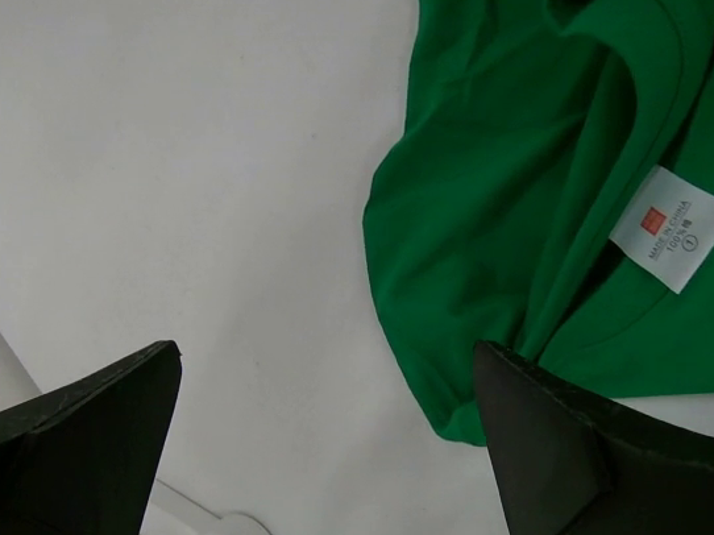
Q1. Relative to the fabric at (556, 83), where is the white neck label at (671, 225) along the camera's left/right, up/down and forward/back axes?
A1. right 1.7 cm / down 6.5 cm / back 4.6 cm

Q2. Is the white neck label too wide to go between the gripper's fingers at their full opening of 2 cm? Write 1 for yes and 0 for no.
A2. 1

